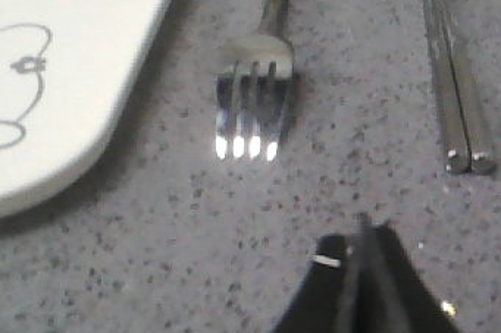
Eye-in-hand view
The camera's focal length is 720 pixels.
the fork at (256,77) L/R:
left
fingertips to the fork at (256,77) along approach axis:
11.9 centimetres
